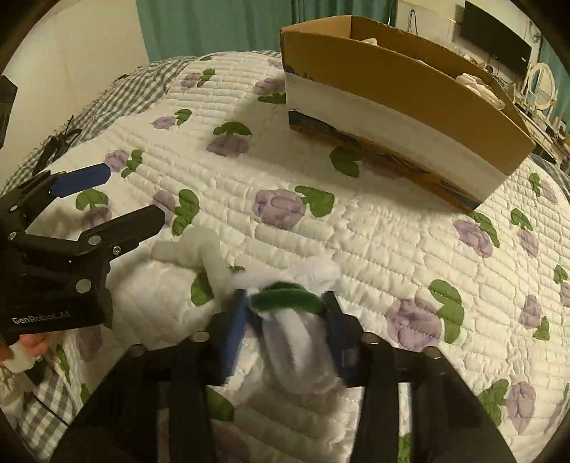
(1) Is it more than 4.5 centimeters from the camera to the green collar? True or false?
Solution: True.
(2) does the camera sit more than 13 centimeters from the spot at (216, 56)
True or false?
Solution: True.
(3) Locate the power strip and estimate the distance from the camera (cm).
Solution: No power strip in view.
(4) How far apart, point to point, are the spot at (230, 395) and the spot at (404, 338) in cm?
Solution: 10.9 centimeters.
